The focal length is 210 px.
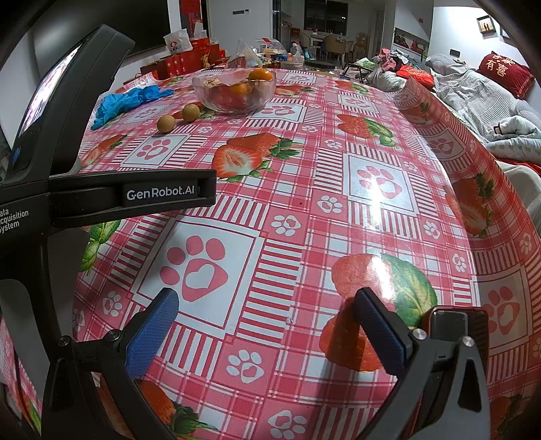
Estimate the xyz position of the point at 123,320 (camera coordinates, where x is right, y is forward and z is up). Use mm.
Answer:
(-90, 101, -57)

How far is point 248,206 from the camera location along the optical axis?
0.15 metres

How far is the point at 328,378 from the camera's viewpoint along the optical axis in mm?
85

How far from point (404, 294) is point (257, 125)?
0.772 feet

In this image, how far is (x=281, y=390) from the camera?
83 mm

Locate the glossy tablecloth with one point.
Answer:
[379,184]

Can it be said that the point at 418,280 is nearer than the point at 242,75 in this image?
Yes

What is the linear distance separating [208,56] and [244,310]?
114.81 inches

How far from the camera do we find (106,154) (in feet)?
0.73

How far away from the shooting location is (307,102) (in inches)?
11.31

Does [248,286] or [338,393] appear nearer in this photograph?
[338,393]

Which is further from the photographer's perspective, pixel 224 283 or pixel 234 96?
pixel 234 96

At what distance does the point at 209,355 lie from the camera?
0.09m

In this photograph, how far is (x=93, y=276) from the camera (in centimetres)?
11.8

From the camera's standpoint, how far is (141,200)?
8.0cm

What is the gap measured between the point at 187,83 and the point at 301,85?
303 mm

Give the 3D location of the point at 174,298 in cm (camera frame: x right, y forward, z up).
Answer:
(-4.9, 10.1, -3.6)
